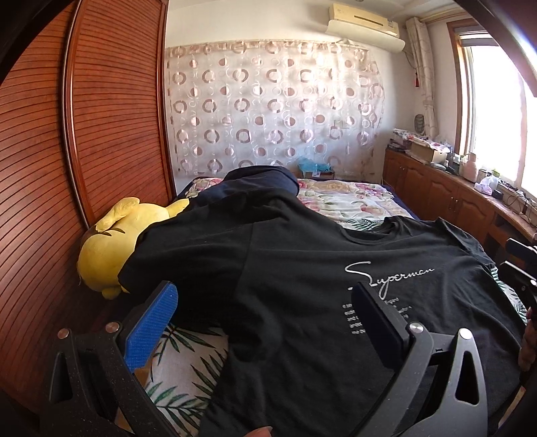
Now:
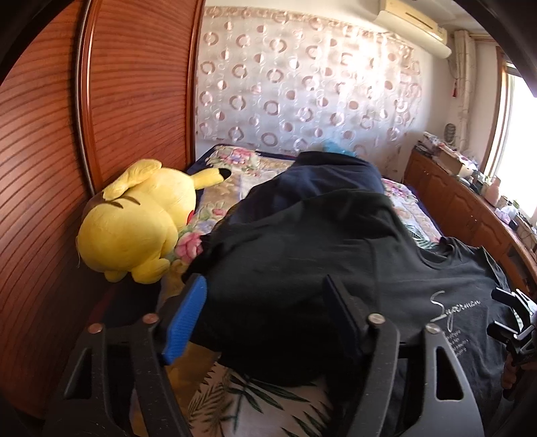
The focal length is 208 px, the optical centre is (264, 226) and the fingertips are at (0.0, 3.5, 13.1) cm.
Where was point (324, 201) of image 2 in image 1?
[224, 201]
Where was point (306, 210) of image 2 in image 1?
[211, 210]
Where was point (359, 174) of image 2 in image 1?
[264, 178]
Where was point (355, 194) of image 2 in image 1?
[248, 192]
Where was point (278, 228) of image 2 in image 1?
[188, 223]
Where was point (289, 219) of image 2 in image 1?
[196, 217]
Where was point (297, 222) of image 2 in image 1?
[205, 219]
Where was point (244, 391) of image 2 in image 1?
[170, 336]
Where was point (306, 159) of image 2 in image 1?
[231, 175]
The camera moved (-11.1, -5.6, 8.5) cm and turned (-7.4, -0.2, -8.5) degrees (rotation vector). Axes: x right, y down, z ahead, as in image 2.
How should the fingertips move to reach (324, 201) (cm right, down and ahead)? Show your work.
In image 1: (224, 201)
Lens distortion: small
Corrected for the turn = (224, 201) rotated by (7.4, 0.2, 8.5) degrees = (230, 167)
Disparity in x = 230 - 324 = -94 px
Pixels from centre = 230 - 264 = -34 px
Depth = (focal length * move right - pixels from centre * move ahead) / disparity = (208 * (-11.1) - (-34) * 8.5) / (-94) = (-2308.8 - (-289)) / (-94) = -2019.8 / (-94) = 21.5 cm
Right of the camera ≈ 6.5 cm
Down from the camera ≈ -2.6 cm
From the fingertips = (right, down, depth) - fingertips = (6.5, -2.6, 21.5) - (0.0, 3.5, 13.1) = (6.5, -6.1, 8.4) cm
If I closed now, would that point be between the fingertips? no
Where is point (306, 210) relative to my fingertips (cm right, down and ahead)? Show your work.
In image 1: (211, 210)
Lens distortion: small
Corrected for the turn = (211, 210) rotated by (7.4, 0.2, 8.5) degrees = (216, 175)
Disparity in x = 216 - 306 = -90 px
Pixels from centre = 216 - 264 = -48 px
Depth = (focal length * move right - pixels from centre * move ahead) / disparity = (208 * (-11.1) - (-48) * 8.5) / (-90) = (-2308.8 - (-408)) / (-90) = -1900.8 / (-90) = 21.1 cm
Right of the camera = (x - centre x) * depth / focal length = (306 - 264) * 21.1 / 208 = 4.3 cm
Down from the camera = (y - centre y) * depth / focal length = (210 - 226) * 21.1 / 208 = -1.6 cm
From the fingertips = (right, down, depth) - fingertips = (4.3, -1.6, 21.1) - (0.0, 3.5, 13.1) = (4.3, -5.1, 8.0) cm
If I closed now, would that point be between the fingertips? no
